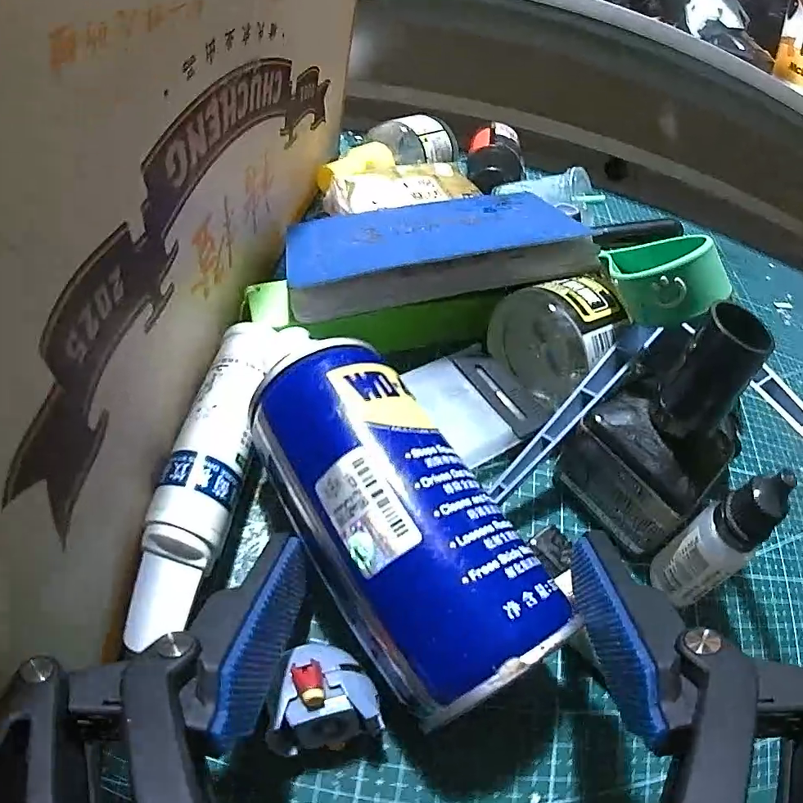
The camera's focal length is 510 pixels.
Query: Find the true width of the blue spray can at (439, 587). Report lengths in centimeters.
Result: 4.1 cm
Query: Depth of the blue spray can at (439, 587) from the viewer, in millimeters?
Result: 96 mm
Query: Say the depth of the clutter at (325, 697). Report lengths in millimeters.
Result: 94 mm
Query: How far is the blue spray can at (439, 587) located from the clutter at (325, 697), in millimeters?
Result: 36 mm
